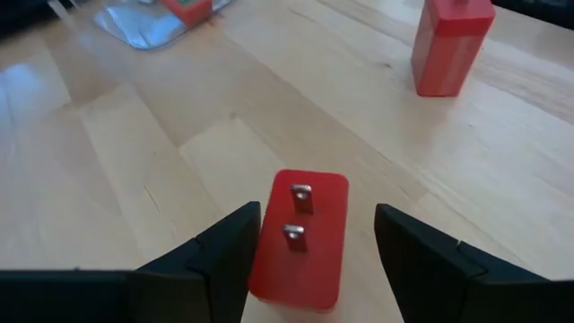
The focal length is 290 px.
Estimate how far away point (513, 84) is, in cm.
19.2
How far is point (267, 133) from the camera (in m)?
0.195
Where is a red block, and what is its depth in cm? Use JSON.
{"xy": [455, 22], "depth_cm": 15.2}
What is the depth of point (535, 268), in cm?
12.8
